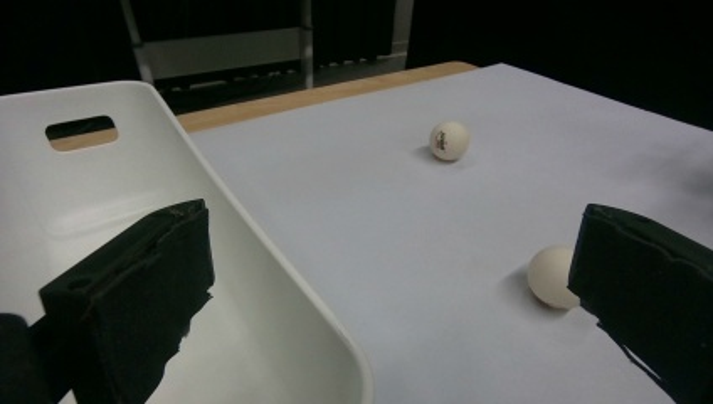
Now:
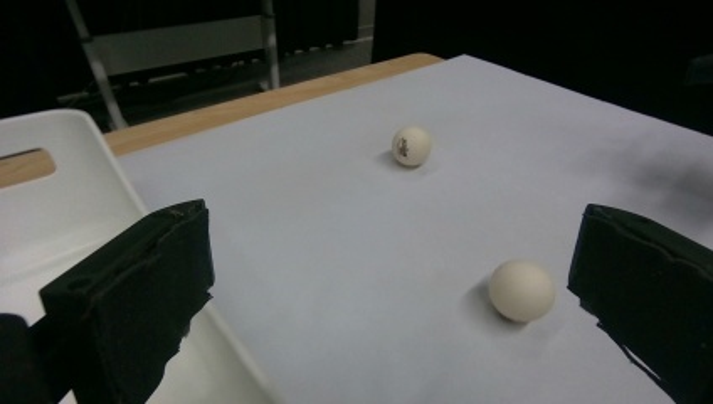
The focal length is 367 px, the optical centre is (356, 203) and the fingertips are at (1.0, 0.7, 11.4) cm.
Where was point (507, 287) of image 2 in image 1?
[546, 273]
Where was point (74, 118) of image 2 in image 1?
[142, 89]
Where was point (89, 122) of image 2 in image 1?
[156, 94]
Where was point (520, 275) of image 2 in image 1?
[559, 260]
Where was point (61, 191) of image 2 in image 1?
[124, 157]
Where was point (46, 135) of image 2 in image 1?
[111, 104]
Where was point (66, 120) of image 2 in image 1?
[133, 90]
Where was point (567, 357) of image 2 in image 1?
[610, 348]
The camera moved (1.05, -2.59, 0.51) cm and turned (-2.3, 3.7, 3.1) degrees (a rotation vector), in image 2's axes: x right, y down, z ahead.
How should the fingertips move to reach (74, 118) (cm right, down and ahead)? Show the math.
Match in image 1: (142, 89)
Lens distortion: small
Corrected for the turn = (142, 89) rotated by (2.3, -3.7, -3.1) degrees = (99, 81)
Disparity in y = 81 - 118 = -37 px
Pixels from centre = 81 - 203 = -122 px
Depth = (focal length × move down - pixels from centre × move ahead) / disparity = (367 × (-2.59) - (-122) × 0.51) / (-37) = (-950.53 - (-62.22)) / (-37) = -888.31 / (-37) = 24.0 cm
Right of the camera ≈ -18.7 cm
Down from the camera ≈ -5.6 cm
From the fingertips = (right, down, depth) - fingertips = (-18.7, -5.6, 24.0) - (1.0, 0.7, 11.4) = (-19.7, -6.3, 12.6) cm
Between the fingers? no
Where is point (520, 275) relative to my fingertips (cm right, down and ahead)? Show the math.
Match in image 1: (559, 260)
Lens distortion: small
Corrected for the turn = (559, 260) rotated by (2.3, -3.7, -3.1) degrees = (530, 233)
Disparity in y = 233 - 275 = -42 px
Pixels from centre = 233 - 203 = 30 px
Depth = (focal length × move down - pixels from centre × move ahead) / disparity = (367 × (-2.59) - 30 × 0.51) / (-42) = (-950.53 - 15.3) / (-42) = -965.83 / (-42) = 23.0 cm
Right of the camera = (x - centre x) × depth / focal length = (520 - 356) × 23.0 / 367 = 10.3 cm
Down from the camera = (y - centre y) × depth / focal length = (275 - 203) × 23.0 / 367 = 4.5 cm
From the fingertips = (right, down, depth) - fingertips = (10.3, 4.5, 23.0) - (1.0, 0.7, 11.4) = (9.3, 3.8, 11.6) cm
Between the fingers? no
